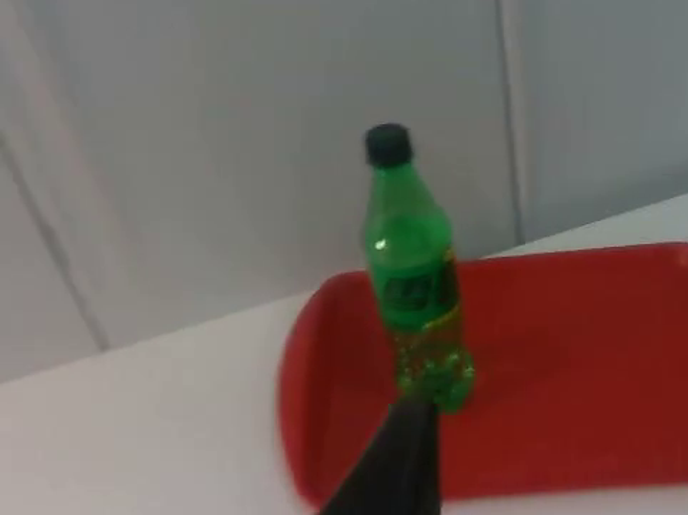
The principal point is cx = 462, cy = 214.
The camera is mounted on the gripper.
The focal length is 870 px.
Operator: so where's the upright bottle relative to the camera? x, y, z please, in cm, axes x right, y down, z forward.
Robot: (-3.3, 3.8, 57.5)
